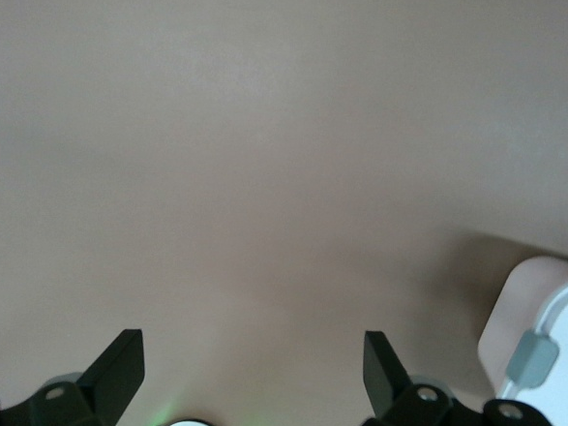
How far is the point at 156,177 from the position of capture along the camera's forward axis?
58.5 cm

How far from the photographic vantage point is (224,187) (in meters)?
0.576

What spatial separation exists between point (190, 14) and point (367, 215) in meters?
0.387

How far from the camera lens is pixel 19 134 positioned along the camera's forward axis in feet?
1.951

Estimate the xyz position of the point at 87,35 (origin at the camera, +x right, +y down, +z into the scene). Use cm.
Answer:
(-29.3, -26.5, 54.7)

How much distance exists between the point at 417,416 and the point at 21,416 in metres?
0.107

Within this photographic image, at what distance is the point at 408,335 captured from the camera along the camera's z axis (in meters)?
0.597

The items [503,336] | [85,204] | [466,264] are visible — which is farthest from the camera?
[85,204]

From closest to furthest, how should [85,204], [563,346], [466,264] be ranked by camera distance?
[563,346] < [466,264] < [85,204]

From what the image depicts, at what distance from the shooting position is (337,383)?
63.1 cm

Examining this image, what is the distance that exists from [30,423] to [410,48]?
21.50 inches

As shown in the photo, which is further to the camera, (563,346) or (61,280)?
(61,280)

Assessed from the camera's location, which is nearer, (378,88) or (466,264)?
(378,88)

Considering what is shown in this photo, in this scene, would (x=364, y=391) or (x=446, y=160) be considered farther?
(x=364, y=391)

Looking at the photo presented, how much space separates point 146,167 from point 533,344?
56.2 centimetres

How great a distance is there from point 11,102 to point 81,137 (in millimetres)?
129

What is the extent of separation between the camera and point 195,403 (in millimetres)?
674

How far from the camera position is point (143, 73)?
0.551 m

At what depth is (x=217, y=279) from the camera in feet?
2.011

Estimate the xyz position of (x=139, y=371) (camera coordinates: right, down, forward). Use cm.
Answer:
(-5.8, 6.3, 14.8)

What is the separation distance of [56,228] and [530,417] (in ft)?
2.282

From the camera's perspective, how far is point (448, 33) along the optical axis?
49.5 cm

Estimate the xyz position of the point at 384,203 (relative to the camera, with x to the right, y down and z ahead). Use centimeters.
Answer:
(14.8, -1.4, 55.5)
